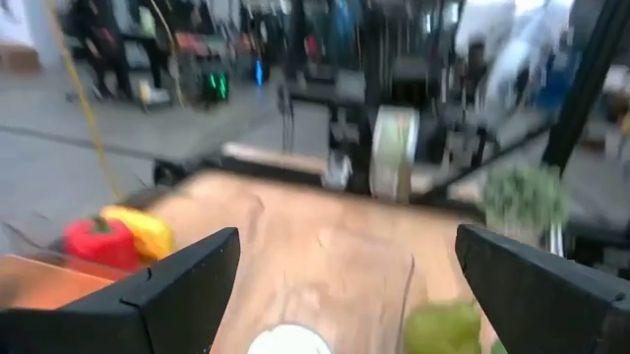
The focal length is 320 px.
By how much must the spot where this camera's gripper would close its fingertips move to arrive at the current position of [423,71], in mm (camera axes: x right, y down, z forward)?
(116, -150, 270)

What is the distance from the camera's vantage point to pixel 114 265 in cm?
35.6

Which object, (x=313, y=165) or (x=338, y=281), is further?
(x=313, y=165)

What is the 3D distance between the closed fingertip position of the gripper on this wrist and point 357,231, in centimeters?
46.1

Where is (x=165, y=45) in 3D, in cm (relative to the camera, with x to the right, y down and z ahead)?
(-182.7, -162.8, 380.5)

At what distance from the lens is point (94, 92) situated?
12.894 ft

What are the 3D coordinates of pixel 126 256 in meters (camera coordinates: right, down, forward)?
(-0.223, 0.088, 0.368)

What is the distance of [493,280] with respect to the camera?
0.087 metres

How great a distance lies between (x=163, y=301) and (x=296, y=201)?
57.7cm

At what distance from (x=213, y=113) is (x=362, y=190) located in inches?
149.22

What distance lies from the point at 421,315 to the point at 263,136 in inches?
127.24

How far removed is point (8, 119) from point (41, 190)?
1724mm

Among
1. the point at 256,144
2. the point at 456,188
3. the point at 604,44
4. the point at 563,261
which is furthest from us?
the point at 256,144

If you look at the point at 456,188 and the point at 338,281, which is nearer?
the point at 338,281

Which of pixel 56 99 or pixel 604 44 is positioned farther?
pixel 56 99

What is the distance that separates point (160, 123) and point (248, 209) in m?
3.398

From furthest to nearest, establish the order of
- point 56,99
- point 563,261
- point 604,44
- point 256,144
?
1. point 56,99
2. point 256,144
3. point 604,44
4. point 563,261

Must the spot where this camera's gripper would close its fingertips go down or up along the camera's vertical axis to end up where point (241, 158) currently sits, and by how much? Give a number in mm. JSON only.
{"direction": "up", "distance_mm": 73}

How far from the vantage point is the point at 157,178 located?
65.3 centimetres

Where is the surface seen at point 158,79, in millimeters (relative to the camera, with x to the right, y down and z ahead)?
(-2009, -1289, 4006)

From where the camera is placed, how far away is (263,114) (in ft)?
13.082

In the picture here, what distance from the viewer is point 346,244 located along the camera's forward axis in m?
0.524

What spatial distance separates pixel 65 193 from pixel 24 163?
0.672m

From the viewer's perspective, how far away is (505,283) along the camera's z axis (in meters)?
0.082

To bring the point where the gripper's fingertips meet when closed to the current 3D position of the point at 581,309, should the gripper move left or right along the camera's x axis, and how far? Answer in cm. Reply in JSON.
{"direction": "right", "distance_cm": 4.1}

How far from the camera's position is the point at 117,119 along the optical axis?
3.496m

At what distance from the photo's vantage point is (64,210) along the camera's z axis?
1.839 meters
